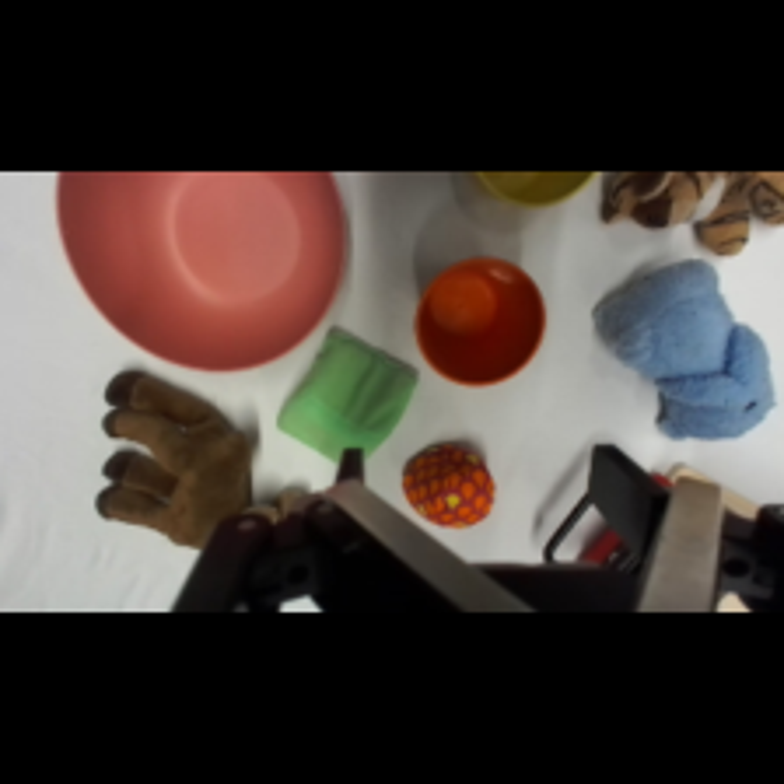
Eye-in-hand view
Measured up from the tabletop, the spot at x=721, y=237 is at 0.023 m.
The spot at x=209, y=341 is 0.035 m above the tabletop.
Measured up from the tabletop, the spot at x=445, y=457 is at 0.024 m.
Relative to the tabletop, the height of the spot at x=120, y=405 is 0.025 m.
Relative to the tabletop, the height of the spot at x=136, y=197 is 0.022 m.
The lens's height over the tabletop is 0.341 m.
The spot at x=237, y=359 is 0.054 m above the tabletop.
